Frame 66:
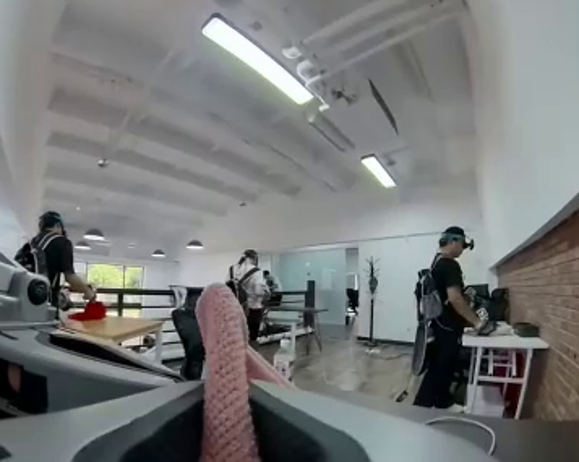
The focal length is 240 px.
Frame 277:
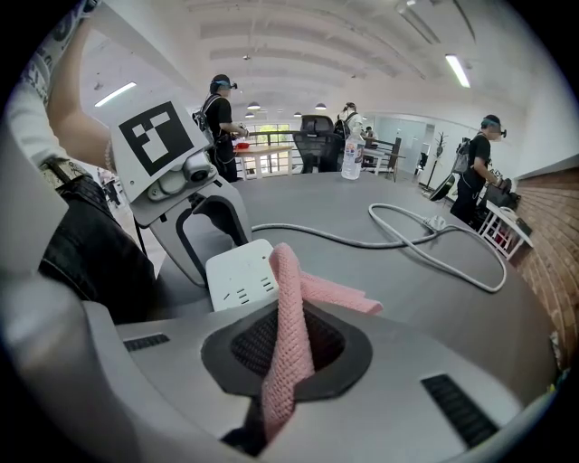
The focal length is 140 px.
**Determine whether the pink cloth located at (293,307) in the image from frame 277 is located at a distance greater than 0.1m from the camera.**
no

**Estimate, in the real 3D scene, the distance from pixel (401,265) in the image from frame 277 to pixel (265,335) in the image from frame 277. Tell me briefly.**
Best guess: 0.21m.

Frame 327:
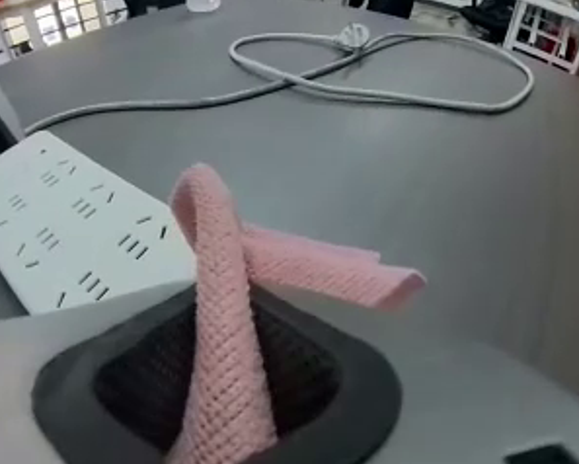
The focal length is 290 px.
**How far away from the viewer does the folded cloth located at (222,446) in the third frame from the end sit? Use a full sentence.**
The camera is 0.06m from the folded cloth located at (222,446) in the third frame from the end.

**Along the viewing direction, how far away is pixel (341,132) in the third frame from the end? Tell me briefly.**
Close to 2.96m.

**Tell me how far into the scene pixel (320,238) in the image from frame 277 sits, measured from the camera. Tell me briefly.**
Maybe 0.23m.

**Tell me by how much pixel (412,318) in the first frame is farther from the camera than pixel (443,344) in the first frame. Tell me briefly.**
2.82m farther.

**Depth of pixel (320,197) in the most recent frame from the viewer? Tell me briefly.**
About 0.20m from the camera.

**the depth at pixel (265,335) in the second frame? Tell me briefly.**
That's 0.07m.

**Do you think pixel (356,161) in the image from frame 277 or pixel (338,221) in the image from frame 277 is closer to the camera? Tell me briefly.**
Pretty sure it's pixel (338,221) in the image from frame 277.

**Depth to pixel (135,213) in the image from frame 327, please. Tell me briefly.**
Somewhere near 0.14m.

